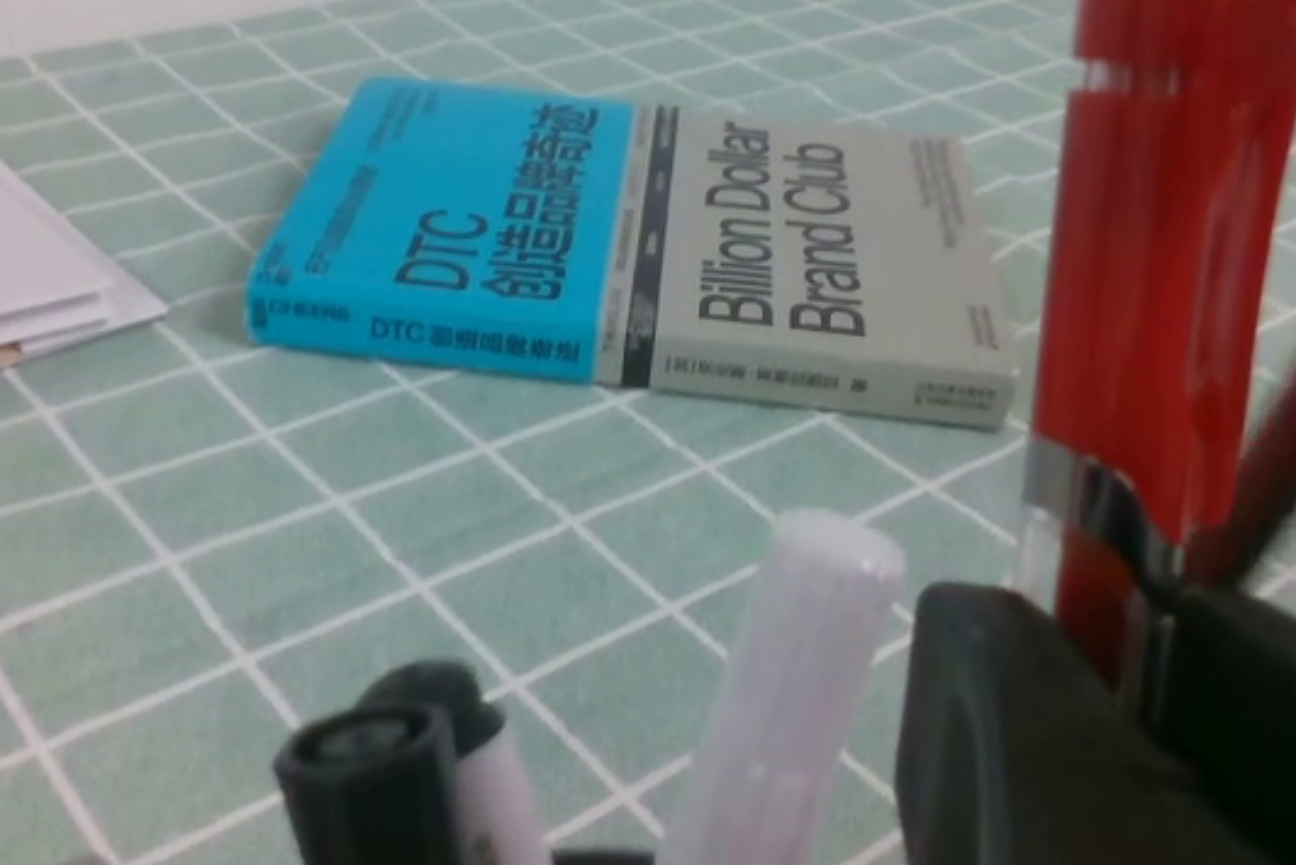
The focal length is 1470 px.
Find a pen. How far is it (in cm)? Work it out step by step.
Position in the image: (364, 776)
Opposite edges: (297, 843), (454, 825)
Span in the image = sqrt((454 - 297)^2 + (843 - 825)^2) = 158 px
Physical span: about 1.7 cm
Distance = focal length * physical span / span in the image = 1470 * 1.7 / 158 = 15.8 cm
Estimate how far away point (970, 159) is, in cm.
61.5
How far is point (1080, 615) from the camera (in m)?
0.111
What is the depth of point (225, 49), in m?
0.669
